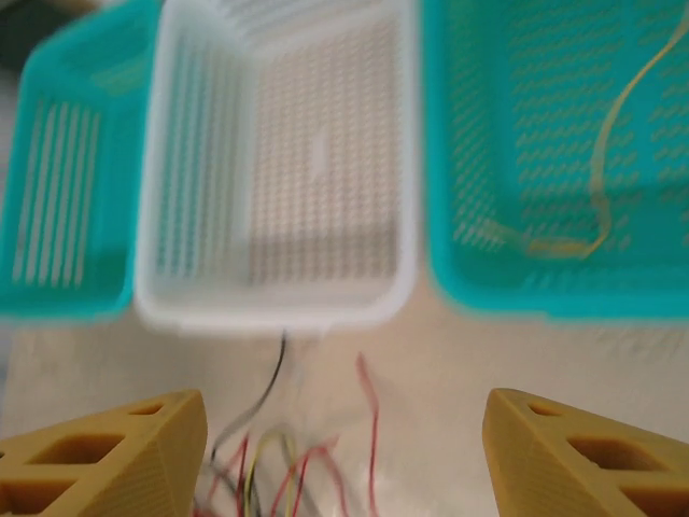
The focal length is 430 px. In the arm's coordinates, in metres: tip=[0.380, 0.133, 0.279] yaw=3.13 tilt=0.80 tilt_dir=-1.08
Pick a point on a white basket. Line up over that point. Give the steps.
White basket: at (278, 221)
Spot straight below the gripper: (502, 366)
Gap right in the image ≈ -0.209 m
Gap up in the image ≈ 0.144 m
Image right, in the arm's axes = (cos(yaw), sin(yaw)) = (cos(3.13), sin(3.13)) = (-1.000, 0.012)
Image up, in the arm's axes = (-sin(yaw), cos(yaw)) = (-0.012, -1.000)
Move = gap right · image right + gap up · image up = -0.209 · (-1.000, 0.012) + 0.144 · (-0.012, -1.000) = (0.207, -0.147) m
Target = tip + move = (0.380, 0.133) + (0.207, -0.147) = (0.587, -0.014) m
Distance to move = √(0.207² + (-0.147)²) = 0.254 m
Lined up already (within 0.02 m)? 0.254 ≥ 0.02, so no
